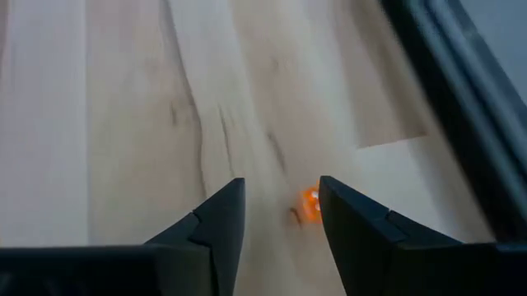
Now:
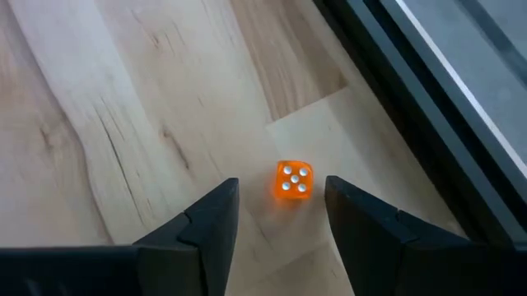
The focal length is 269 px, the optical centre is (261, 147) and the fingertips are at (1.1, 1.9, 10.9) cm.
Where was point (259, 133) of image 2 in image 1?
[347, 155]
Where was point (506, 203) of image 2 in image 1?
out of view
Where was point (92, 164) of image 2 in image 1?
[206, 143]
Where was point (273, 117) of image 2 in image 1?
[362, 144]
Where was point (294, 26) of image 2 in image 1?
[389, 77]
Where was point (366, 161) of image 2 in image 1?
[435, 201]
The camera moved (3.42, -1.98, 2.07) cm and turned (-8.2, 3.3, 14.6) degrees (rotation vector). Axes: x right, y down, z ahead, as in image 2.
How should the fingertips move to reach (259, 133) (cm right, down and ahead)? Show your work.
Match in image 1: (347, 155)
Lens distortion: small
Corrected for the turn = (347, 155) rotated by (8.2, -3.3, -14.6) degrees = (326, 97)
Disparity in x = 326 - 259 = 67 px
Pixels from centre = 326 - 261 = 65 px
Depth = (focal length * move right - pixels from centre * move ahead) / disparity = (269 * 3.42 - 65 * 2.07) / 67 = (919.98 - 134.55) / 67 = 785.43 / 67 = 11.7 cm
Right of the camera = (x - centre x) * depth / focal length = (259 - 261) * 11.7 / 269 = -0.1 cm
Down from the camera = (y - centre y) * depth / focal length = (133 - 147) * 11.7 / 269 = -0.6 cm
From the fingertips = (right, down, depth) - fingertips = (-0.1, -0.6, 11.7) - (1.1, 1.9, 10.9) = (-1.2, -2.5, 0.8) cm
Would the fingertips close on that exact spot? no
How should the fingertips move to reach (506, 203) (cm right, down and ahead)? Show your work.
Match in image 1: out of view, so can't triangulate
Depth ~ 9.3 cm
Right of the camera = (x - centre x) * depth / focal length = (506 - 261) * 9.3 / 269 = 8.5 cm
Down from the camera = (y - centre y) * depth / focal length = (203 - 147) * 9.3 / 269 = 1.9 cm
From the fingertips = (right, down, depth) - fingertips = (8.5, 1.9, 9.3) - (1.1, 1.9, 10.9) = (7.4, 0.0, -1.6) cm
Would the fingertips close on that exact spot? no
